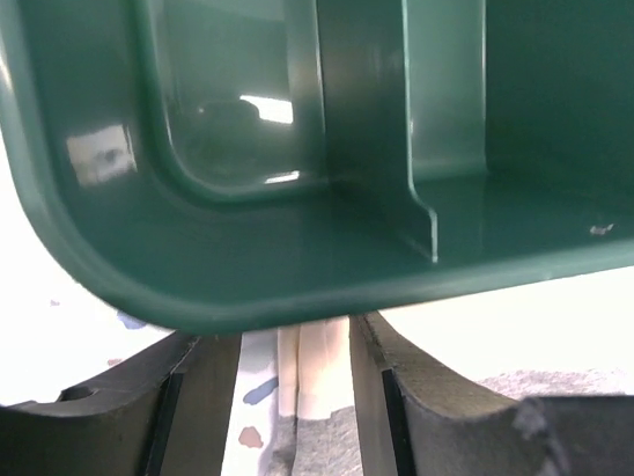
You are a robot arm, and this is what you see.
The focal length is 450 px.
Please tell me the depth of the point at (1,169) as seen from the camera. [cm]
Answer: approx. 13 cm
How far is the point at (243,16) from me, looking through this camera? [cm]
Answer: approx. 14 cm
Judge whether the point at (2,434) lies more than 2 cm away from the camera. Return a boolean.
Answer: true
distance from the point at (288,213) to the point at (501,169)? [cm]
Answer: approx. 8 cm
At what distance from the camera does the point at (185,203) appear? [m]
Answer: approx. 0.14 m
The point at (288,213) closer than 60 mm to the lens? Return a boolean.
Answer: false
